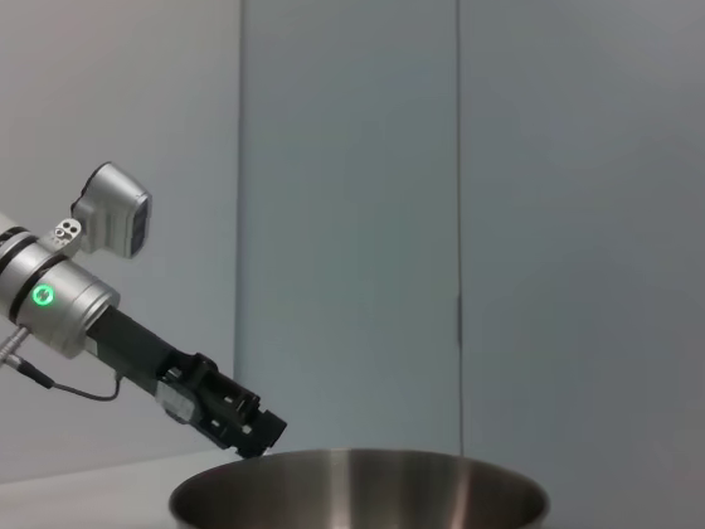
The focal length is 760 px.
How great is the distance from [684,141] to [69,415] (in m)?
0.693

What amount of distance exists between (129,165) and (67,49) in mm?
144

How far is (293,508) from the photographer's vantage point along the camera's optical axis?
51.5 cm

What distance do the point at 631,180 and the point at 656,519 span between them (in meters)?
0.265

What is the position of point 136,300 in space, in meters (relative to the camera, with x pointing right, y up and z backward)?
(-0.261, -0.043, -0.929)

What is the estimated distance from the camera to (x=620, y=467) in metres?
0.614

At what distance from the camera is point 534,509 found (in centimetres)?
42.7

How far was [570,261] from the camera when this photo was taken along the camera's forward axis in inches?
25.60

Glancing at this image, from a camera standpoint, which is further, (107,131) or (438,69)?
(107,131)

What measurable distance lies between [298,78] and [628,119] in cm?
45.1

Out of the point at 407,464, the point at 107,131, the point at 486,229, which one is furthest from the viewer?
the point at 107,131

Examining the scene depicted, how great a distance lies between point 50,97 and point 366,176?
0.360m

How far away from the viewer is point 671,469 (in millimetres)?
582

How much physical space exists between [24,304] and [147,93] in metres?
0.454

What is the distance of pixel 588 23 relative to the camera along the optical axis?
0.642 metres

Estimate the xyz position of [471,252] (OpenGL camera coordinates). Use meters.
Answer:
(0.115, 0.012, -0.733)

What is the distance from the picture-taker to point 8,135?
0.824m

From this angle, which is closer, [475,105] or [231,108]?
[475,105]

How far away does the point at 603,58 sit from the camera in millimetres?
630

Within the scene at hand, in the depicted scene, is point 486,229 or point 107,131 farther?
point 107,131

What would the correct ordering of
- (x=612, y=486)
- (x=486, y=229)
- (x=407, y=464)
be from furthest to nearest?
(x=486, y=229) > (x=612, y=486) > (x=407, y=464)

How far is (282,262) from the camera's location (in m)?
0.960

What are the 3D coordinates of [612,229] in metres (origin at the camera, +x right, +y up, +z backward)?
(0.212, 0.028, -0.622)
